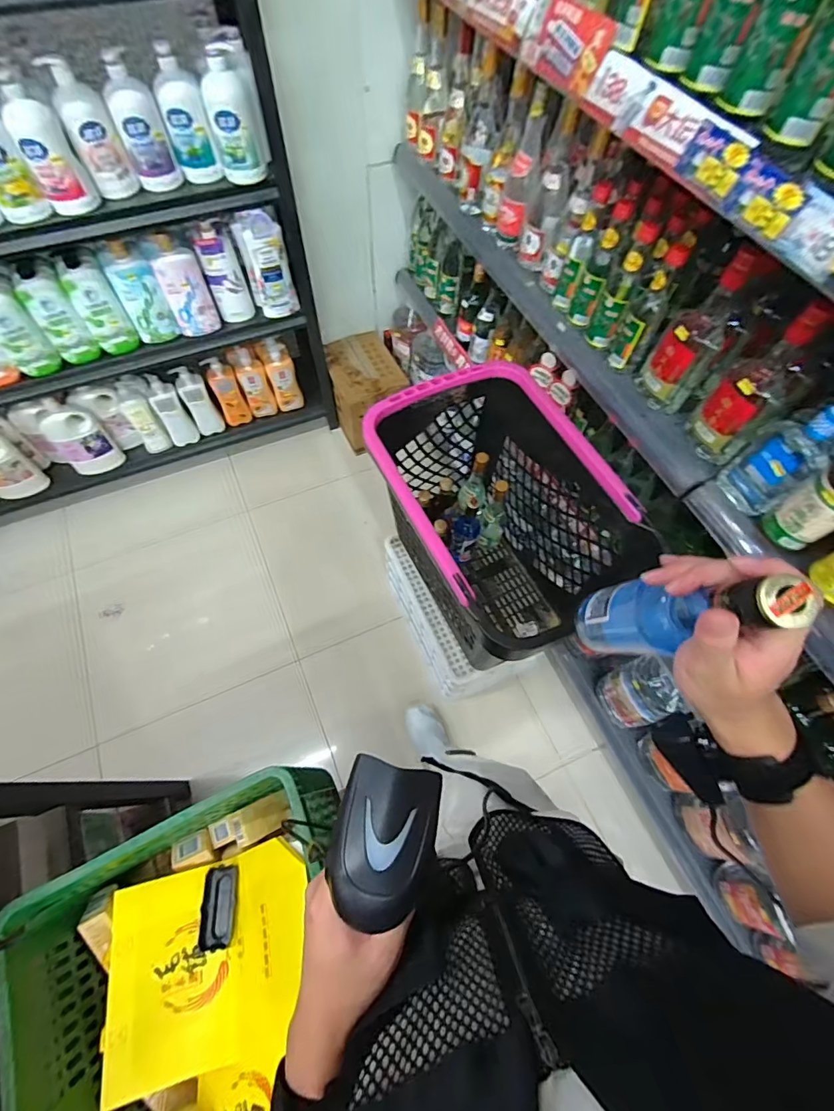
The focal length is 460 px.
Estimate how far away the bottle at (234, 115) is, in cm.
98.7
